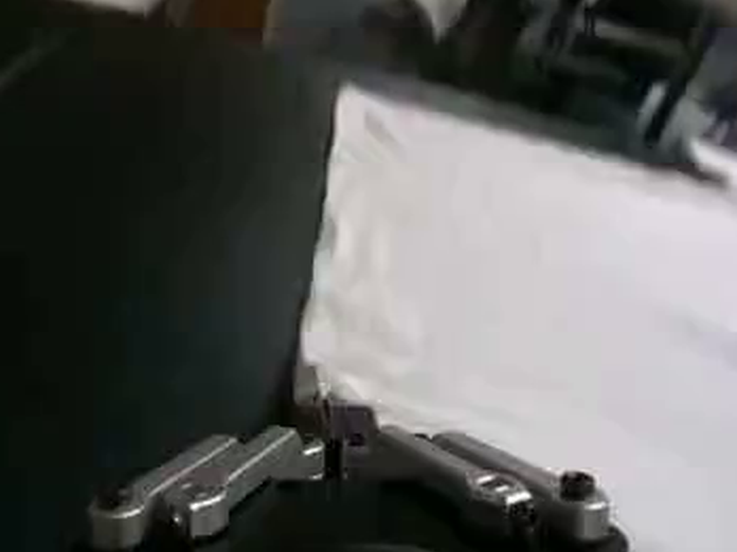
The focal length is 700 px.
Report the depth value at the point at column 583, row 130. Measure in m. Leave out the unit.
0.697
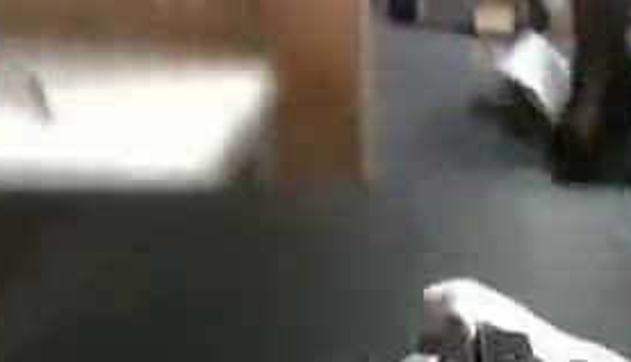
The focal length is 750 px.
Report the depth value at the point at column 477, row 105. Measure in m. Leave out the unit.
3.950
